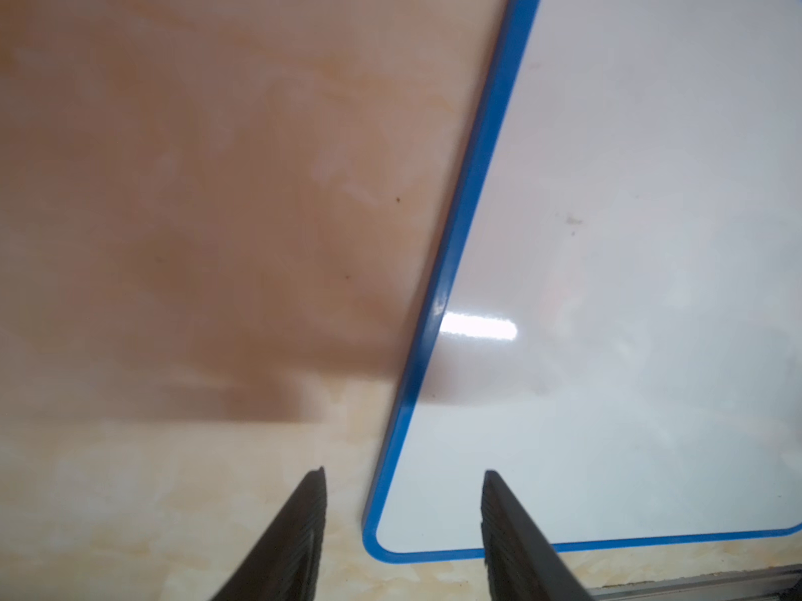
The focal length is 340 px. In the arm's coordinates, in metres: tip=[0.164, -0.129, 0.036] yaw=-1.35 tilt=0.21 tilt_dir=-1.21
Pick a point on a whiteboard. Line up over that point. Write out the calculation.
Whiteboard: at (658, 260)
Going straight down, the gripper lands at: (392, 425)
Gap right in the image ≈ 0.085 m
Gap up in the image ≈ 0.051 m
Image right, in the arm's axes = (cos(yaw), sin(yaw)) = (cos(-1.35), sin(-1.35)) = (0.219, -0.976)
Image up, in the arm's axes = (-sin(yaw), cos(yaw)) = (0.976, 0.219)
Move = gap right × image right + gap up × image up = 0.085 × (0.219, -0.976) + 0.051 × (0.976, 0.219) = (0.068, -0.072) m
New position = tip + move = (0.164, -0.129) + (0.068, -0.072) = (0.232, -0.201) m
Distance to move = √(0.068² + (-0.072)²) = 0.099 m
Lined up before the move (within 0.02 m)? 0.099 ≥ 0.02, so no
